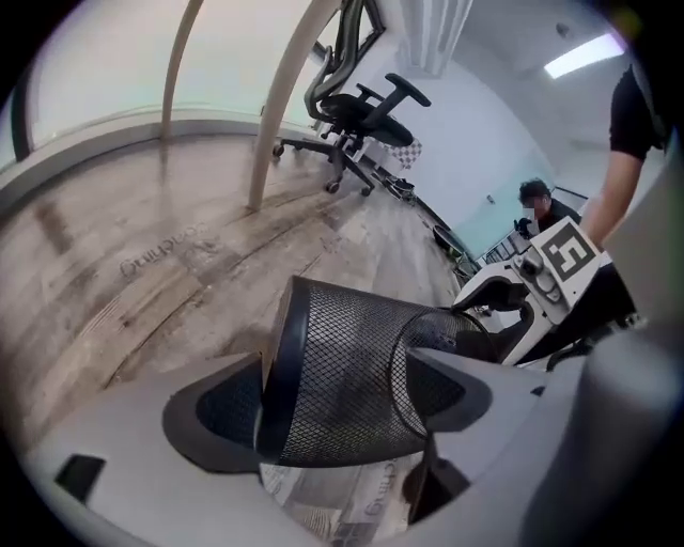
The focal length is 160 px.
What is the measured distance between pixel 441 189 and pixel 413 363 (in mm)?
3516

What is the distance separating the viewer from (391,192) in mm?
1733

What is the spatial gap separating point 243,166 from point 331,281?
1.958ft

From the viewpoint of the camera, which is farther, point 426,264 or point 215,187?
point 426,264

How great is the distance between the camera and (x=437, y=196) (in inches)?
103.26

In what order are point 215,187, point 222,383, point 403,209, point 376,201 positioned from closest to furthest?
point 222,383
point 215,187
point 376,201
point 403,209

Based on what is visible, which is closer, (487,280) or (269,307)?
(487,280)

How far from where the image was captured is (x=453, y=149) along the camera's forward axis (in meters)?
2.039

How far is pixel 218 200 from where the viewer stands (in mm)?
359

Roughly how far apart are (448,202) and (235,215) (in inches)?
137.96

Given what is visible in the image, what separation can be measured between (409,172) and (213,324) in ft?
11.124

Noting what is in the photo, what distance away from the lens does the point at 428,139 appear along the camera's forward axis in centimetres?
210.1

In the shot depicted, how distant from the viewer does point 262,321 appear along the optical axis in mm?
261

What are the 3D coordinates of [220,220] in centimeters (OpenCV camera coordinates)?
(-28.5, -12.9, 32.8)

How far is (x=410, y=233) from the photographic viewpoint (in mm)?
1136

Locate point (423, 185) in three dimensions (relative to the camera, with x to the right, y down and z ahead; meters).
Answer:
(1.596, -1.667, 2.598)

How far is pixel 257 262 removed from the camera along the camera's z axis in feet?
1.062

